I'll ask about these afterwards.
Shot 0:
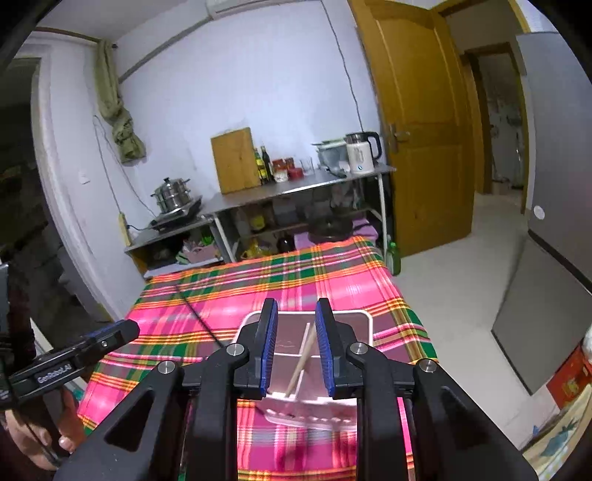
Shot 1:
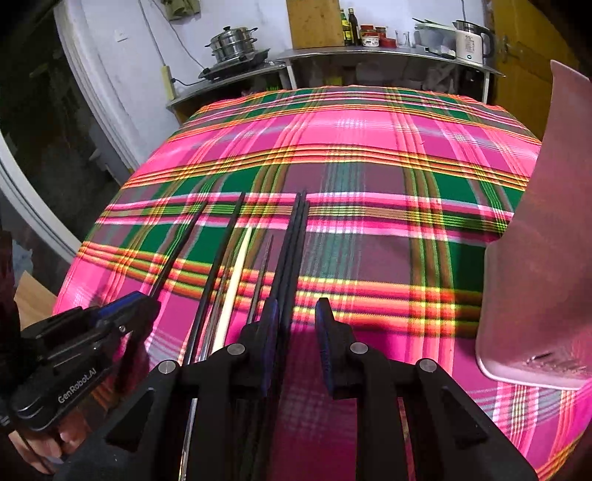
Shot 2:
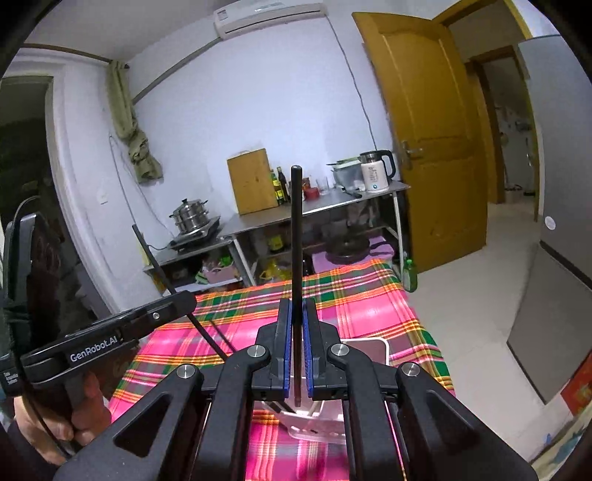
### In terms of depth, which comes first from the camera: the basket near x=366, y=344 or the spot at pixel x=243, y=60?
basket near x=366, y=344

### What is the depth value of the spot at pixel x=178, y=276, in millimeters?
1524

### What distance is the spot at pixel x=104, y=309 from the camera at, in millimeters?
1464

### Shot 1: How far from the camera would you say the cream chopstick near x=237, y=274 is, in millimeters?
154

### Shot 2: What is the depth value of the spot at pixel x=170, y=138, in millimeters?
1475

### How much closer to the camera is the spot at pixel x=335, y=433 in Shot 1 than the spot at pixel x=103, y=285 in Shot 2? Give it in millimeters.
961

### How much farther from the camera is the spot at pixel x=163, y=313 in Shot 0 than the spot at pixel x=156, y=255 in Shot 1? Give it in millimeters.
346

